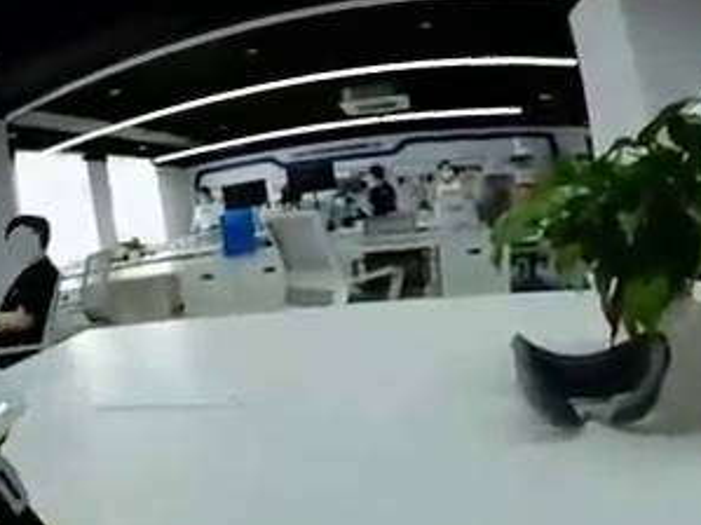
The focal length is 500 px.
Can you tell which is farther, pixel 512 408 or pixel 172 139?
pixel 172 139

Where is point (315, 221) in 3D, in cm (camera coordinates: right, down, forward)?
(-14.9, -17.8, 213.3)

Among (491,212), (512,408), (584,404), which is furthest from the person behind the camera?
(491,212)

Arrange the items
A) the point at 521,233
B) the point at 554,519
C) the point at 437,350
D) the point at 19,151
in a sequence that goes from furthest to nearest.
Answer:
the point at 19,151
the point at 437,350
the point at 521,233
the point at 554,519

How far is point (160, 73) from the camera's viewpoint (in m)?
3.978

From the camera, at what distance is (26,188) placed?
4.077 meters

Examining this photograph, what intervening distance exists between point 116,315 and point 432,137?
3.411 meters

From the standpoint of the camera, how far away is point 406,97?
4.830m

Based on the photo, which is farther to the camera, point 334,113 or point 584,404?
point 334,113

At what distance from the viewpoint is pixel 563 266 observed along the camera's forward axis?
0.522 meters

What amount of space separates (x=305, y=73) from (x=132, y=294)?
2775 mm

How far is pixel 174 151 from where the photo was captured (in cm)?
482.5

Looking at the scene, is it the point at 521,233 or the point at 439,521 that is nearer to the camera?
the point at 439,521

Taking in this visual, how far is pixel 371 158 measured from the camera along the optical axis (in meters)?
4.816

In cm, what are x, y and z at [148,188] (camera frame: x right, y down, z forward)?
(-203.0, -81.6, 475.4)

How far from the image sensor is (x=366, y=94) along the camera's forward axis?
469.7cm

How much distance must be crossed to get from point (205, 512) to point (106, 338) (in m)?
0.885

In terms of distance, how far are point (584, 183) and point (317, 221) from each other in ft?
5.412

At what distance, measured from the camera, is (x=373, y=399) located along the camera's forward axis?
566 millimetres

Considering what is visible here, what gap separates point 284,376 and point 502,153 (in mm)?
4667

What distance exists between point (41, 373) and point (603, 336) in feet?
3.421

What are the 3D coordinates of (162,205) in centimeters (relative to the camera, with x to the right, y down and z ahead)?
(-188.8, -63.4, 479.1)

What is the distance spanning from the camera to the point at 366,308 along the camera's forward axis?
3.532 ft
